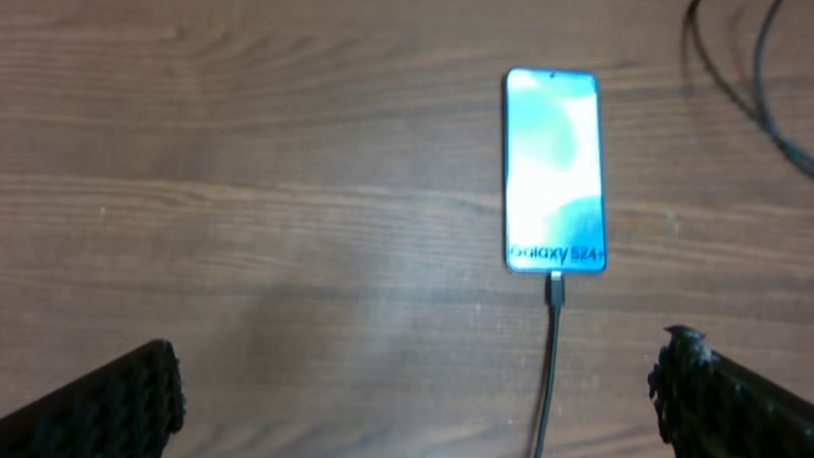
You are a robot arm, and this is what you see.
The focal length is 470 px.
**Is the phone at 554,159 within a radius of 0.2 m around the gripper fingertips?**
No

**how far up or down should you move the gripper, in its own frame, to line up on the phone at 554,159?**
0.054 m down

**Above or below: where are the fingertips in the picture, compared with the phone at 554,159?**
Below

